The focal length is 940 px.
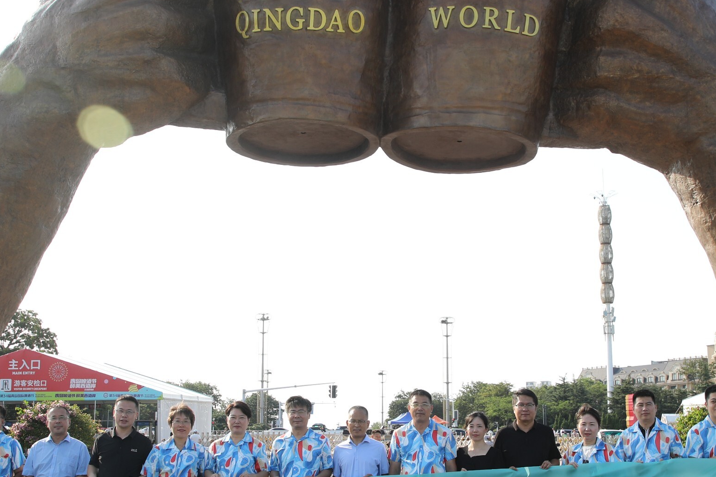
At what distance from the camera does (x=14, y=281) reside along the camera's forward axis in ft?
35.9

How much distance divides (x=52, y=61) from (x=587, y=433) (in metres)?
7.74

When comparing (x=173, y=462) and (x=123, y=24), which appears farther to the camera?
(x=123, y=24)

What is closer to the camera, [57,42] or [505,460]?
[505,460]

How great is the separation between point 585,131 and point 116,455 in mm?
7357

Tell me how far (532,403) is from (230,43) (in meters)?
6.30

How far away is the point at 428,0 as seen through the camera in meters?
10.8

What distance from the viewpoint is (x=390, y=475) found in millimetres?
6600

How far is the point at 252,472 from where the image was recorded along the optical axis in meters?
6.70

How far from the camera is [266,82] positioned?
1081 cm

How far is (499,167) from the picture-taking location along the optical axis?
1227 centimetres

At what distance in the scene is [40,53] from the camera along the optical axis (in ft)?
36.7

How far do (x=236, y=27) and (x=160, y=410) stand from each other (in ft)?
73.8

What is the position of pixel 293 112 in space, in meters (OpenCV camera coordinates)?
(-0.72, -1.42, 10.72)

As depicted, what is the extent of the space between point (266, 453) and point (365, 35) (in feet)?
18.3

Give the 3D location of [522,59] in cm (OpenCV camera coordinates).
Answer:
(190, -206, 1085)

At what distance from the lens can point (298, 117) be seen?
10709mm

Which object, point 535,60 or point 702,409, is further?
point 702,409

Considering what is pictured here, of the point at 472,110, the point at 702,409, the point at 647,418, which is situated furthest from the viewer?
the point at 702,409

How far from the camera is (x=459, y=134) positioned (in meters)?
11.1

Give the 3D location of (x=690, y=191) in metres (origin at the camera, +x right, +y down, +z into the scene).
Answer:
(4.08, -0.58, 11.35)

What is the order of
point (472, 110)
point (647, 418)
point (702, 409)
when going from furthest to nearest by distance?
point (702, 409) > point (472, 110) > point (647, 418)

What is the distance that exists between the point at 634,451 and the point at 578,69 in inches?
242
